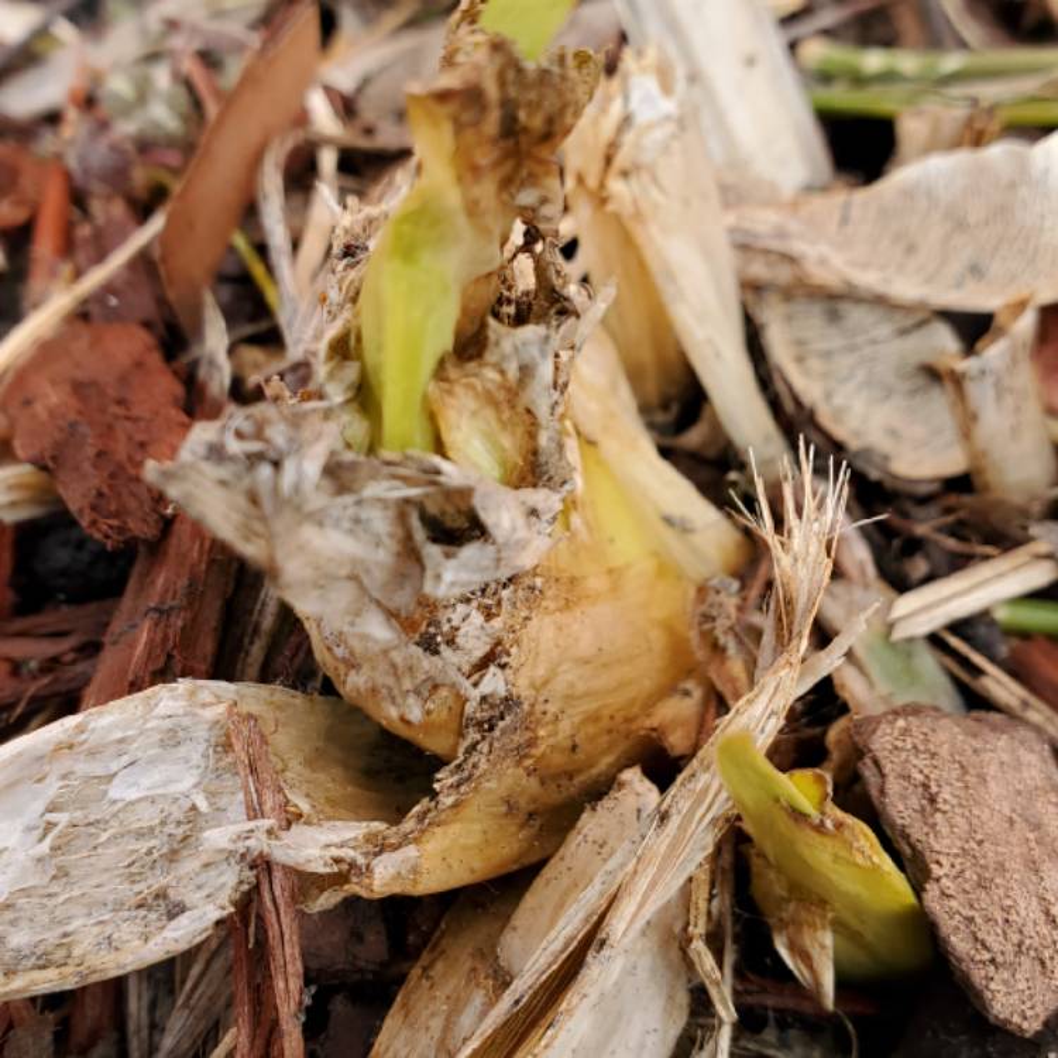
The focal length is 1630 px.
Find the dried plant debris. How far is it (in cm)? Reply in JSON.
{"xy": [672, 243], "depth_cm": 20.3}
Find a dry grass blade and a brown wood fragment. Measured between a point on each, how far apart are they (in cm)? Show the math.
Dry grass blade: pixel (703, 930), depth ≈ 17.5 cm
Brown wood fragment: pixel (165, 615), depth ≈ 19.5 cm
Gap across the image ≈ 7.0 cm
Depth gap = 19.5 − 17.5 = 2.0 cm
Straight-line distance = √(gap across the image² + depth gap²) = √(7.0² + 2.0²) = 7.3 cm
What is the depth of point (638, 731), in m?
0.184
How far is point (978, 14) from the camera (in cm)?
25.8
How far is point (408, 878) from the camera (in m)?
0.171
